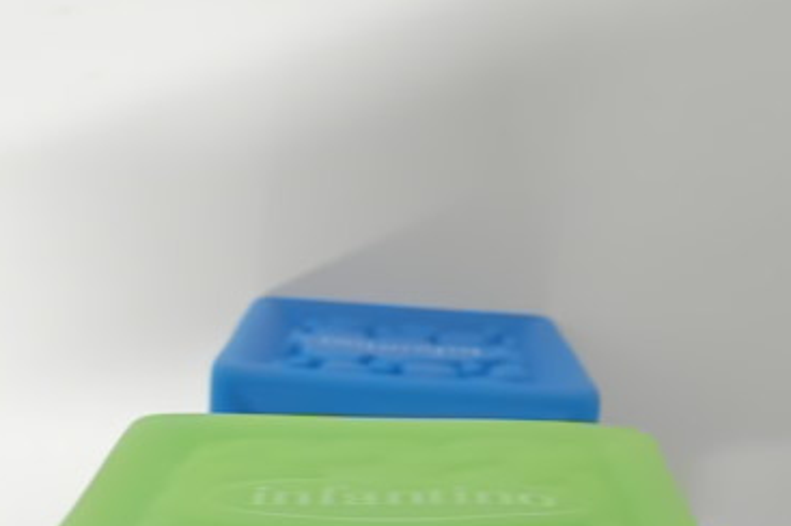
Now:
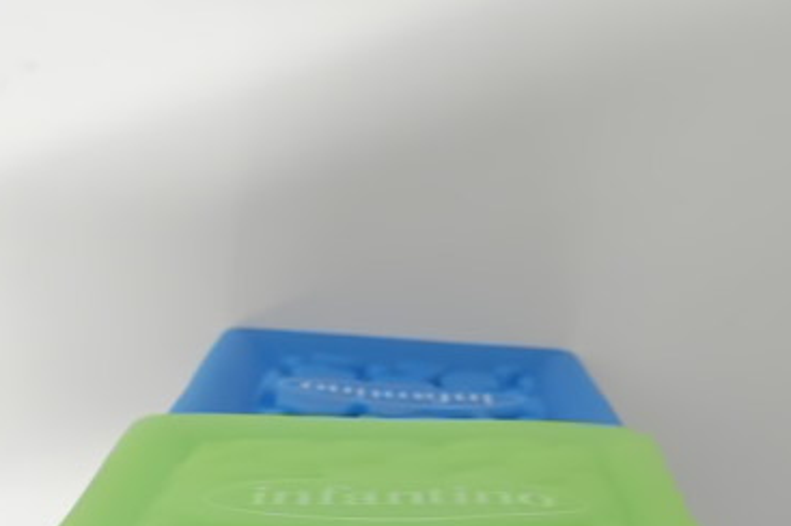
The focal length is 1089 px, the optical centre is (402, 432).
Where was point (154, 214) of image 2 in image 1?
[195, 200]
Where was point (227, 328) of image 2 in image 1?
[254, 298]
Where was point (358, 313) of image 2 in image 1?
[367, 284]
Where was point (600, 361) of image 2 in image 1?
[572, 324]
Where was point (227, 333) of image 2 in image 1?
[254, 302]
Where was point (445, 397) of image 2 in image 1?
[439, 350]
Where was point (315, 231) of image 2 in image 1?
[331, 214]
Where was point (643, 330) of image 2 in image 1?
[608, 299]
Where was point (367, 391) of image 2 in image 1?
[375, 345]
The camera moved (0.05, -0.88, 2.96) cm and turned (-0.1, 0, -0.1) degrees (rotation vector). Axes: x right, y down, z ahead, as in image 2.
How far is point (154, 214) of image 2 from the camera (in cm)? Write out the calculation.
Match in image 1: (195, 200)
Lens distortion: small
Without the rotation = (195, 200) rotated by (0.1, 0, 0.1) degrees = (195, 198)
Disparity in x = 195 - 154 = 41 px
Pixels from centre = 195 - 402 = -207 px
Depth = (focal length * move right - pixels from centre * move ahead) / disparity = (1089 * 0.05 - (-207) * 2.96) / 41 = (54.45 - (-612.72)) / 41 = 667.17 / 41 = 16.3 cm
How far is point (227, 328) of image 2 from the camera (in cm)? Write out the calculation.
Match in image 1: (254, 298)
Lens distortion: small
Without the rotation = (254, 298) rotated by (0.1, 0, 0.1) degrees = (254, 296)
Disparity in y = 296 - 328 = -32 px
Pixels from centre = 296 - 432 = -136 px
Depth = (focal length * move down - pixels from centre * move ahead) / disparity = (1089 * (-0.88) - (-136) * 2.96) / (-32) = (-958.32 - (-402.56)) / (-32) = -555.76 / (-32) = 17.4 cm
